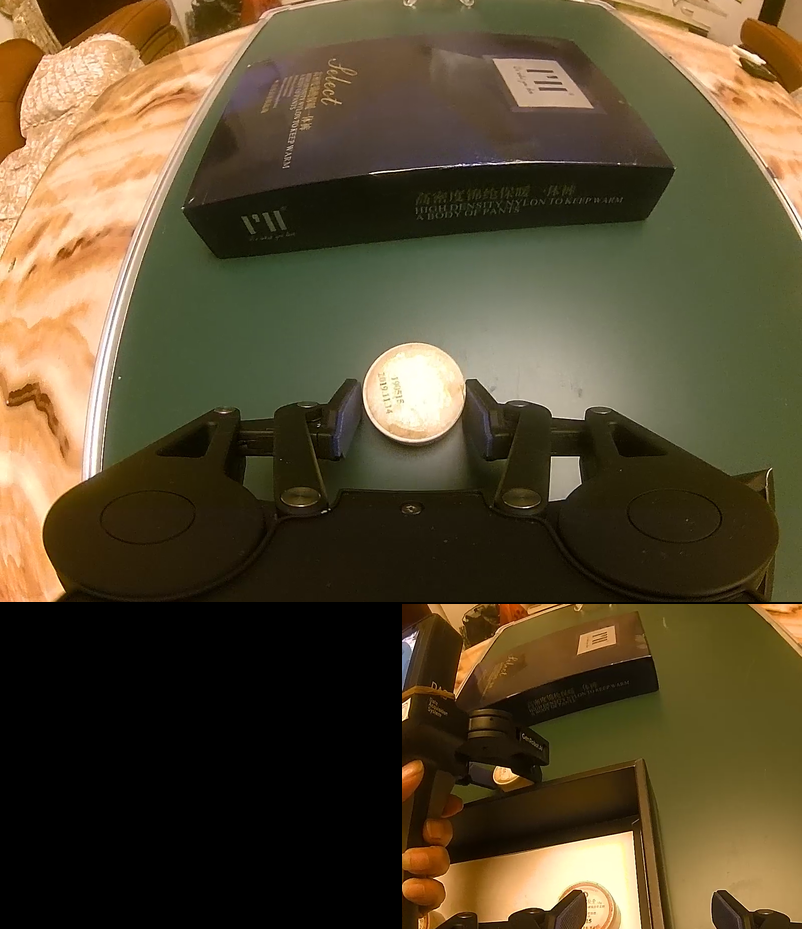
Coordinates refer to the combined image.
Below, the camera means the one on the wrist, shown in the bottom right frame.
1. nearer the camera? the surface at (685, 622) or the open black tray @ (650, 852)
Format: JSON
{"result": "open black tray @ (650, 852)"}
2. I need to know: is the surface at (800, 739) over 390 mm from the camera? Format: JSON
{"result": false}
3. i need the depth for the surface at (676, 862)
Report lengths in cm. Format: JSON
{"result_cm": 21.4}
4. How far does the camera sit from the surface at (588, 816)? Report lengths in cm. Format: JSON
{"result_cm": 24.6}
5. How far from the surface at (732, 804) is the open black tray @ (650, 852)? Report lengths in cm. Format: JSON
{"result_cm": 10.6}
